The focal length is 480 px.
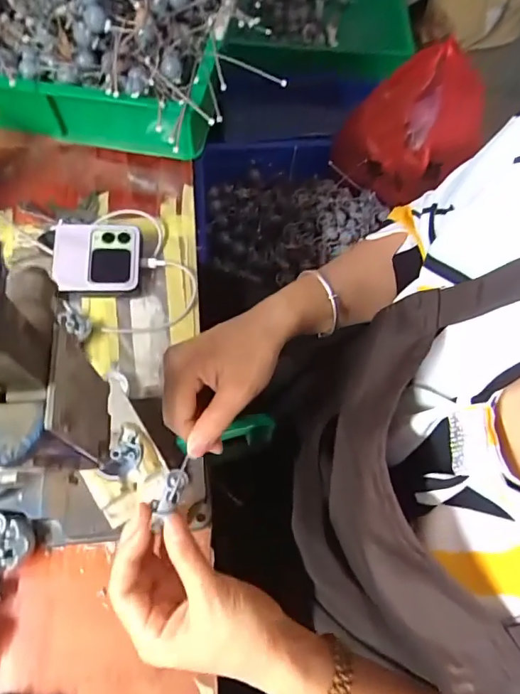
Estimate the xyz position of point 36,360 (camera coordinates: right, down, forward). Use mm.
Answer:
(-96, 6, 206)

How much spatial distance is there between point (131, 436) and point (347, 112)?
4.302ft

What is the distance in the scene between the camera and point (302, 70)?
1121 millimetres

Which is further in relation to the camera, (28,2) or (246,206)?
(246,206)

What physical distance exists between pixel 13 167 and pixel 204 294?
1.393 feet

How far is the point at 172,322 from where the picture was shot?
0.497m

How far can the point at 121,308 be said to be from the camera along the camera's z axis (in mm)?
503

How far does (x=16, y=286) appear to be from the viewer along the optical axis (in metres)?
0.280

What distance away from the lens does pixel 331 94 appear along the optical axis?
1.306 metres

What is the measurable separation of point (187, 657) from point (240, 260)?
2.925ft

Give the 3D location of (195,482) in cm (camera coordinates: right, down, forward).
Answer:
(-5.4, 11.3, 40.1)

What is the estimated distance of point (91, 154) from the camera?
0.609m

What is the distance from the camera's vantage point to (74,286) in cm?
48.6

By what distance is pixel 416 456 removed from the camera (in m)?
0.293

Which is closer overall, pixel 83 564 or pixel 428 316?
pixel 428 316

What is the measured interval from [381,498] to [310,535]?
25.1 cm

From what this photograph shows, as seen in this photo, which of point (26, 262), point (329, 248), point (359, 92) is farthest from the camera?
point (359, 92)

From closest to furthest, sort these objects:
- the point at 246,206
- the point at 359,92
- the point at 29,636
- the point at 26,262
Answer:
the point at 29,636 → the point at 26,262 → the point at 246,206 → the point at 359,92

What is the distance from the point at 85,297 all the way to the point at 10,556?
247mm

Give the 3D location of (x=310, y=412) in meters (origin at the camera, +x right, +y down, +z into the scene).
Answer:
(0.064, 0.083, 0.603)

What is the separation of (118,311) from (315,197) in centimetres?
66.2

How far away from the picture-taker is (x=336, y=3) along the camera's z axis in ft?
5.391

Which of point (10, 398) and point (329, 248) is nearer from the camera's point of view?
point (10, 398)
